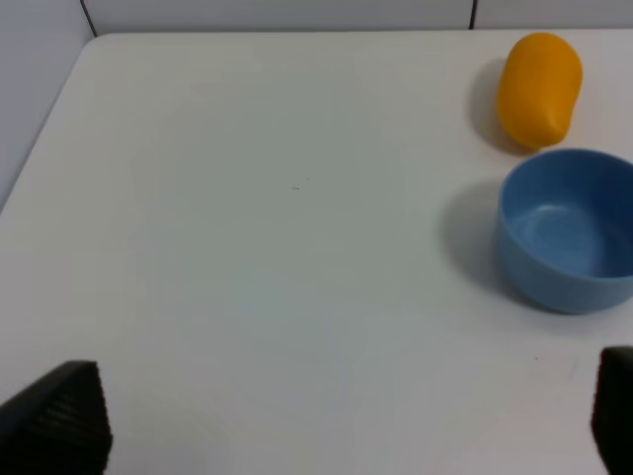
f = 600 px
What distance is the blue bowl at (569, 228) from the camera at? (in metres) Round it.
about 0.45 m
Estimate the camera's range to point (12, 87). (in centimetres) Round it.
about 51 cm
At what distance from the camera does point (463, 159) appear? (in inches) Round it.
about 20 in
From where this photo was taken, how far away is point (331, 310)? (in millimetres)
about 422 mm
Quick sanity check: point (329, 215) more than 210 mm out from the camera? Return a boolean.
true
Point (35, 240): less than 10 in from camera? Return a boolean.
false
